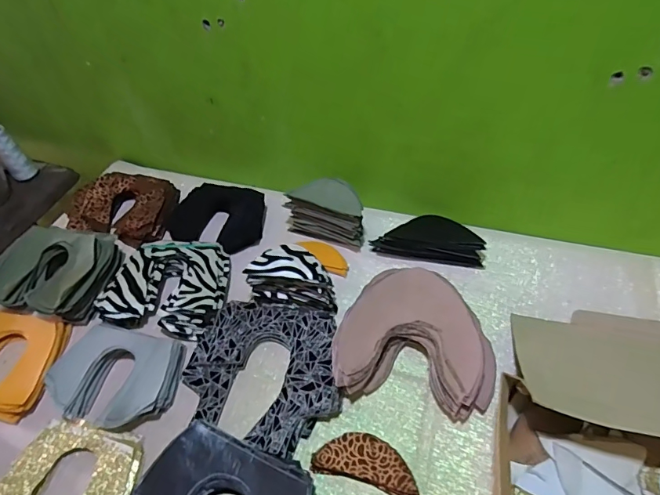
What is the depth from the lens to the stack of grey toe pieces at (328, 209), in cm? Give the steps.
Opposite edges: (284, 206), (362, 206)
True size parallel to the image plane ≈ 12.5 cm
Apparent size = 362 - 284 = 78 px
Focal length ≈ 440 px
Distance = focal length * true size / apparent size = 440 * 12.5 / 78 = 70.5 cm
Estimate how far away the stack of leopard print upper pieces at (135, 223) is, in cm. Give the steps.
Opposite edges: (75, 192), (168, 218)
True size parallel to the image plane ≈ 17.1 cm
Apparent size = sqrt((168 - 75)^2 + (218 - 192)^2) = 97 px
Distance = focal length * true size / apparent size = 440 * 17.1 / 97 = 77.6 cm
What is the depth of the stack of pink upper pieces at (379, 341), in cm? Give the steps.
Opposite edges: (332, 357), (495, 357)
True size parallel to the image plane ≈ 21.2 cm
Apparent size = 495 - 332 = 163 px
Distance = focal length * true size / apparent size = 440 * 21.2 / 163 = 57.2 cm
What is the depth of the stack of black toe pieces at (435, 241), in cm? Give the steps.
Opposite edges: (370, 242), (483, 259)
True size parallel to the image plane ≈ 17.6 cm
Apparent size = sqrt((483 - 370)^2 + (259 - 242)^2) = 114 px
Distance = focal length * true size / apparent size = 440 * 17.6 / 114 = 67.9 cm
